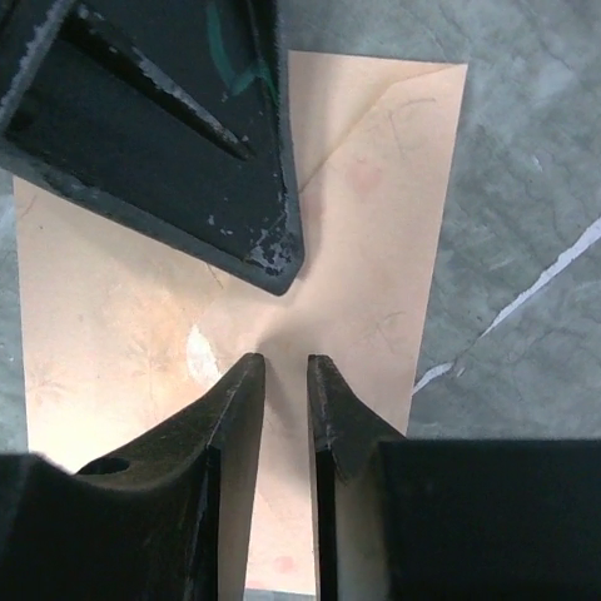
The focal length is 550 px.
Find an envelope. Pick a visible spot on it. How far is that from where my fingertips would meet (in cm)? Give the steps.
Where the fingertips would meet: pixel (285, 366), depth ≈ 14.9 cm
Envelope: pixel (139, 318), depth ≈ 15.2 cm
Ahead = object depth − fingertip depth = 15.2 − 14.9 = 0.3 cm
Right of the fingertips ≈ -4.1 cm
Down from the fingertips ≈ -1.3 cm
Distance = √(ahead² + right² + down²) = √(0.3² + (-4.1)² + (-1.3)²) = 4.3 cm
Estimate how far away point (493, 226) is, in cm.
14.1
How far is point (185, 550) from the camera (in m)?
0.056
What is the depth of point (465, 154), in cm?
13.6
